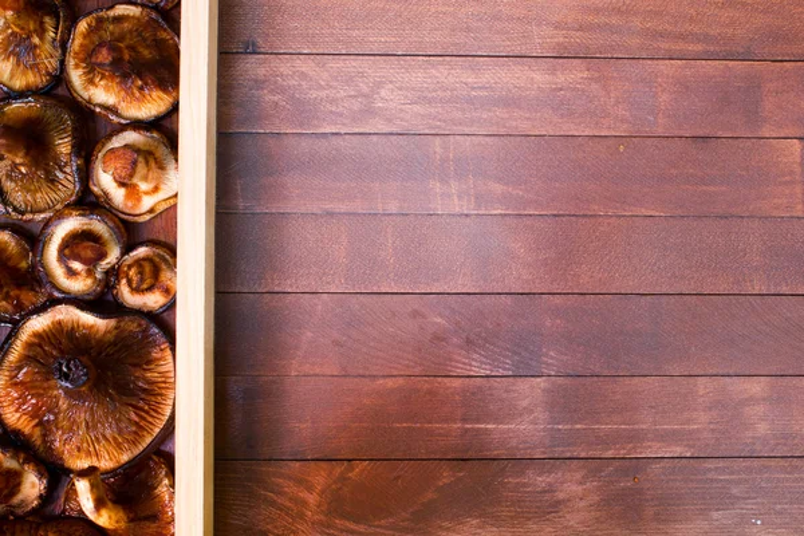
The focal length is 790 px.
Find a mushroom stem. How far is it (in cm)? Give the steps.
Location: (98, 501)
Edge pixels: (78, 473), (118, 528)
Apparent size = √((118 - 78)² + (528 - 473)²) = 68 px
Real size ≈ 3.0 cm
Depth = focal length × real size / apparent size = 790 × 3.0 / 68 = 34.9 cm
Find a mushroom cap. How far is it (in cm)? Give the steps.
Location: (134, 173)
Edge pixels: (125, 127), (145, 220)
Apparent size = √((145 - 125)² + (220 - 127)²) = 95 px
Real size ≈ 4.2 cm
Depth = focal length × real size / apparent size = 790 × 4.2 / 95 = 34.9 cm
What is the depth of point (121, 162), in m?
0.34
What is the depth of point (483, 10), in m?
0.39
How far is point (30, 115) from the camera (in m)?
0.35
